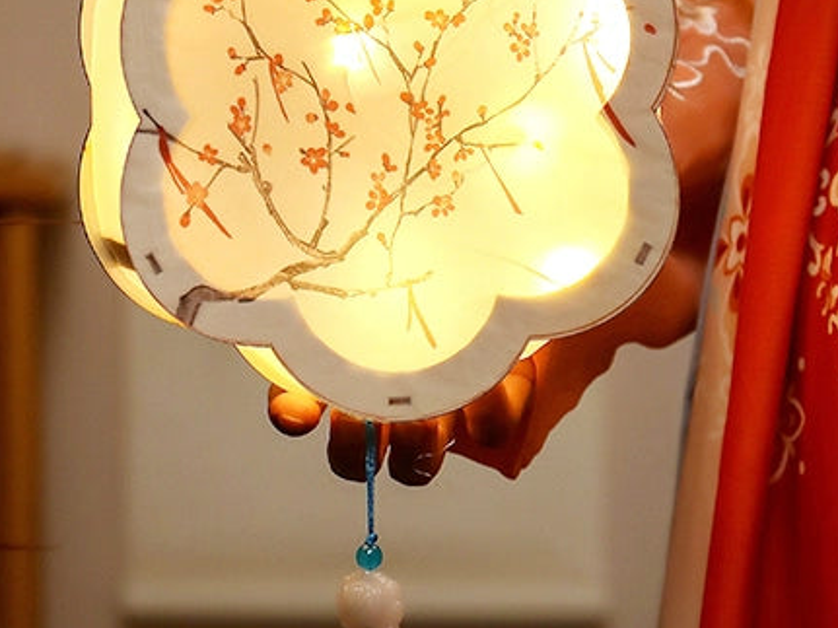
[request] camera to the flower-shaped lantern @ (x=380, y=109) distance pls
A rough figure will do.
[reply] 841 mm
